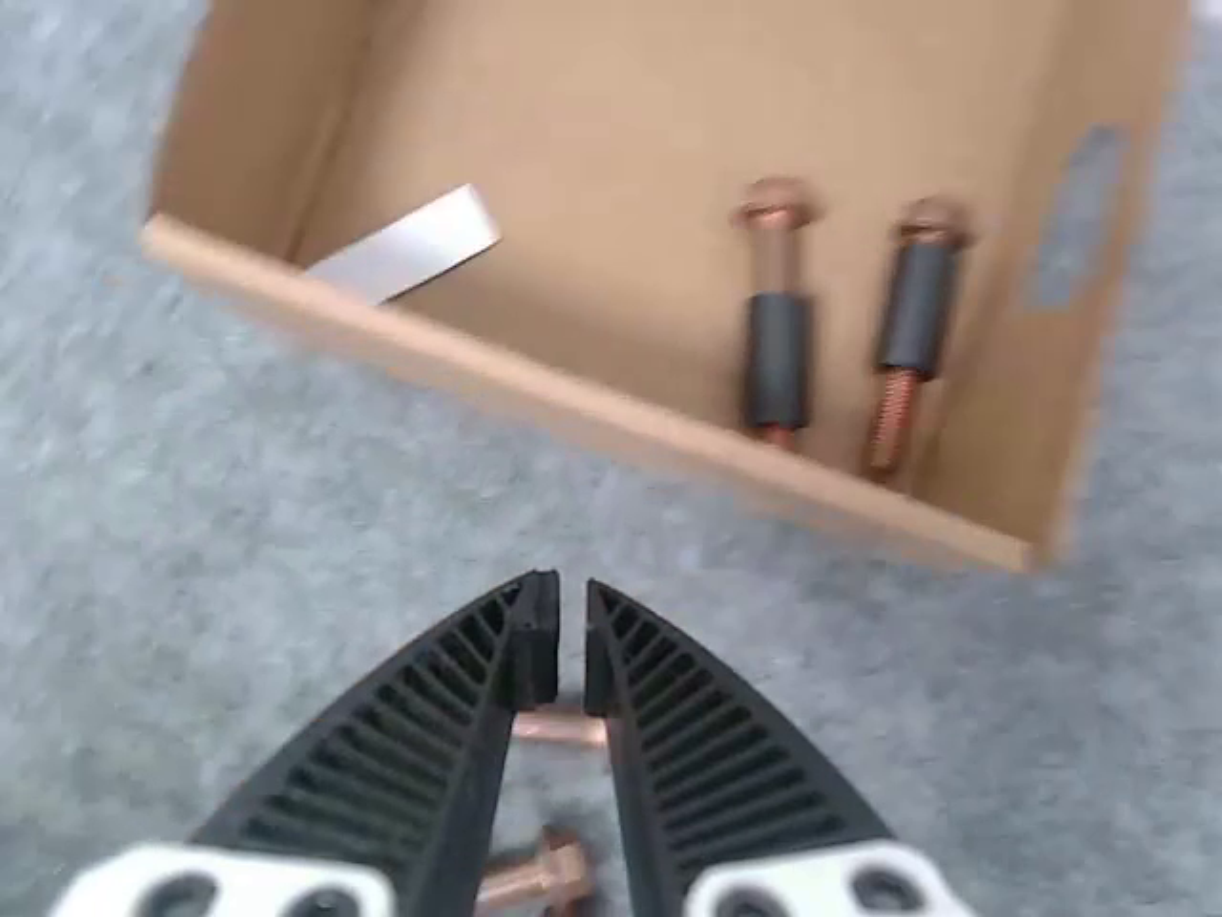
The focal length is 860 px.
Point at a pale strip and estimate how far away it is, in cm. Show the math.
Location: (403, 251)
Endpoints: (388, 225), (420, 286)
Size in pixels = √((420 - 388)² + (286 - 225)²) = 69 px
Real size ≈ 1.9 cm
Depth = focal length × real size / size in pixels = 860 × 1.9 / 69 = 23.7 cm
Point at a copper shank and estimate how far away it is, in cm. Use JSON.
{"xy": [558, 726], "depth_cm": 21.7}
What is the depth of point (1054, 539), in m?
0.171
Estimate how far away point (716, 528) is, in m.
0.235
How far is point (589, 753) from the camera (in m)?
0.227
